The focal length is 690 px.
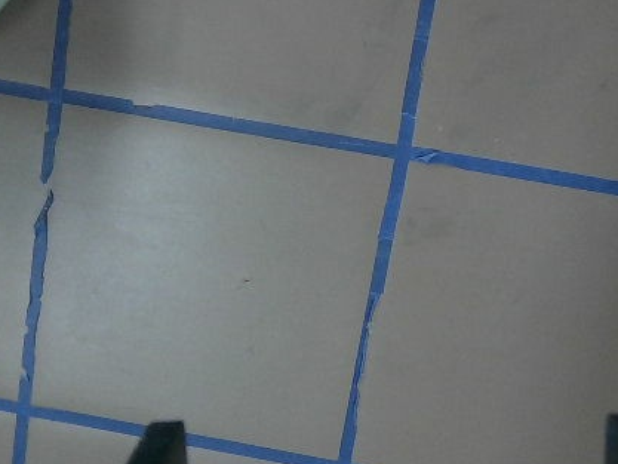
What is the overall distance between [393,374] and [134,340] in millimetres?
191

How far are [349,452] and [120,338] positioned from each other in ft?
0.616

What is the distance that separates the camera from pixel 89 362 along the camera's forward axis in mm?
525

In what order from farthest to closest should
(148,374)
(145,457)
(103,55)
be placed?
(148,374), (103,55), (145,457)

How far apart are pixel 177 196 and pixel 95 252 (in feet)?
0.244

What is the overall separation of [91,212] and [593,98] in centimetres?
35.8

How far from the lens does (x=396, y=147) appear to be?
1.534 ft

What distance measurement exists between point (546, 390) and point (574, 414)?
0.027m

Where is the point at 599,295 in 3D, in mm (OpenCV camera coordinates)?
(202, 44, 474)

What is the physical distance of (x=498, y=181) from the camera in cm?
46.5

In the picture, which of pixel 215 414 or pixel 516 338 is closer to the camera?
pixel 516 338

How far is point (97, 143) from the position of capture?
1.604ft

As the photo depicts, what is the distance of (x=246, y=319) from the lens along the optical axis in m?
0.505

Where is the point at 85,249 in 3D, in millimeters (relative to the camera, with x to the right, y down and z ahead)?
(-161, 12, 507)

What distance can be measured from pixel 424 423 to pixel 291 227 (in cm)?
17.3

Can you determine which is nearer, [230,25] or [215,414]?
[230,25]

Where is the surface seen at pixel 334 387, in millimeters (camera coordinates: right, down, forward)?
(19, 113, 509)

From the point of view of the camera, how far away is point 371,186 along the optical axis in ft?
1.558

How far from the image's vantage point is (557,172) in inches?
18.09

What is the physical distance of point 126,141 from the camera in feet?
1.596

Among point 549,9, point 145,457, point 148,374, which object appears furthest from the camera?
point 148,374

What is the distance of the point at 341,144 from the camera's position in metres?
0.471

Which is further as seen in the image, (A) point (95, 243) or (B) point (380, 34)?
(A) point (95, 243)
